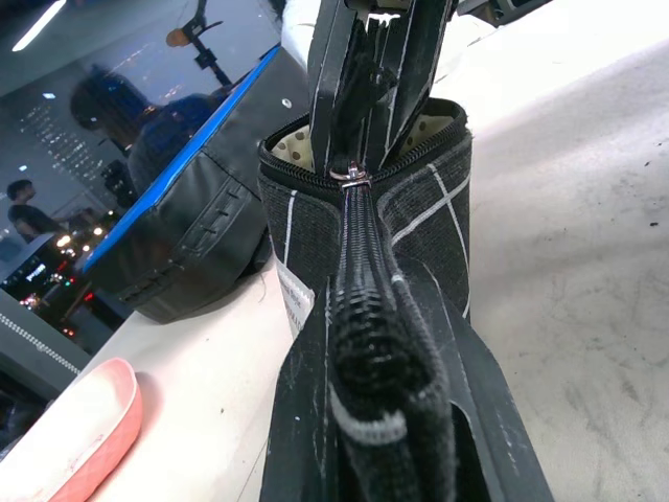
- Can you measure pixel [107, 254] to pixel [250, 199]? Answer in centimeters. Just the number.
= 14.4
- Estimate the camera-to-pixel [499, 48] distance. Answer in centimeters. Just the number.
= 49.9
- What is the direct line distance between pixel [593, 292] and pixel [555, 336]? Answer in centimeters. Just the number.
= 2.5
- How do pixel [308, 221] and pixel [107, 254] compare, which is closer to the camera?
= pixel [308, 221]
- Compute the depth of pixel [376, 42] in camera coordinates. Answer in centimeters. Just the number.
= 10.6
